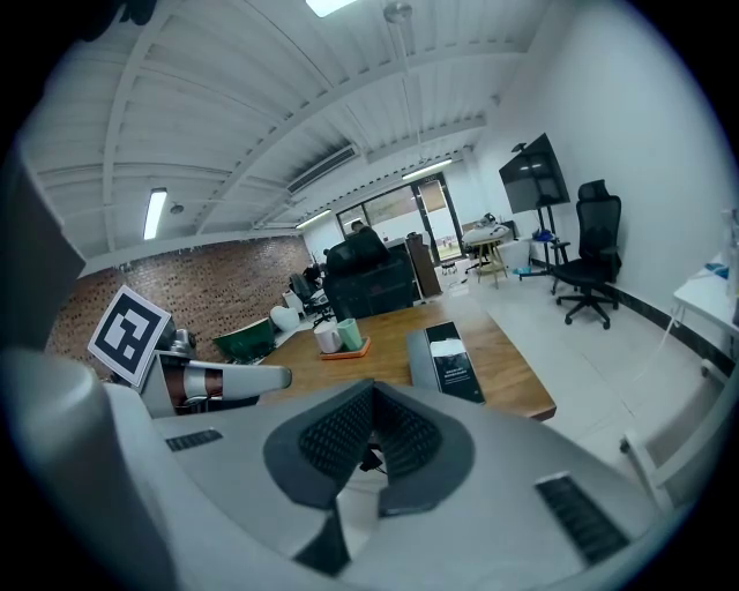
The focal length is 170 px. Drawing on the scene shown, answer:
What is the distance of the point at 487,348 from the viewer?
0.35 meters

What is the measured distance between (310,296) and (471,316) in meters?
2.92

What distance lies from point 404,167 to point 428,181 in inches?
27.24

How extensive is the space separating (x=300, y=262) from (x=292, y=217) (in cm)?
133.9

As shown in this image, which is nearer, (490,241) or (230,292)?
(490,241)

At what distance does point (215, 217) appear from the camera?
2.46 meters

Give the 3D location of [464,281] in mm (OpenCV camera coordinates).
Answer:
(1570, -217, 2714)

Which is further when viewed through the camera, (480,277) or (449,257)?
(449,257)

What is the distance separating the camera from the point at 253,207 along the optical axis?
112.32 inches

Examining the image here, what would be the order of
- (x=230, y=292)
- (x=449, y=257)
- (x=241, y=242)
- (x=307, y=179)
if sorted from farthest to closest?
(x=449, y=257)
(x=241, y=242)
(x=230, y=292)
(x=307, y=179)

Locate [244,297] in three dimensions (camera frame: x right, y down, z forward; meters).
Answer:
(-2.659, 0.068, 3.191)

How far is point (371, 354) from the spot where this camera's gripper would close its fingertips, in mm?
426

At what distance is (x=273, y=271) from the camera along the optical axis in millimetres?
4009

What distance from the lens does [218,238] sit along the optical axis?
9.292 ft

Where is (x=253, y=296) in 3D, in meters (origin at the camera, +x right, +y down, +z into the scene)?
(-2.574, 0.046, 3.400)

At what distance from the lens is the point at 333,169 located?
2264 mm

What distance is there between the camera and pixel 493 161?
221.5 centimetres

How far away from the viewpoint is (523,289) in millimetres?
1760

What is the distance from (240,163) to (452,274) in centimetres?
394.2

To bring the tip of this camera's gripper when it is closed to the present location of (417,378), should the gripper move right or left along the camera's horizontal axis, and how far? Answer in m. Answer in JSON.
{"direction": "right", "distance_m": 0.096}

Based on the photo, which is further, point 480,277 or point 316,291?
point 316,291

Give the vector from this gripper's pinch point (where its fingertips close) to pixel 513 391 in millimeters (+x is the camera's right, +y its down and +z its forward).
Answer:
(245, 111, 114)

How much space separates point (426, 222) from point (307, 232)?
339.7 cm

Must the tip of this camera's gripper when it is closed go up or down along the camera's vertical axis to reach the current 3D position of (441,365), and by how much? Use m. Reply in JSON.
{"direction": "down", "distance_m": 0.080}

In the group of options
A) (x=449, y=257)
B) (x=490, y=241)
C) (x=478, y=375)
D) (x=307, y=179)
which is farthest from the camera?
(x=449, y=257)

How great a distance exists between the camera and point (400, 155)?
2.85m

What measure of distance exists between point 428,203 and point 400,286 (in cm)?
405.1
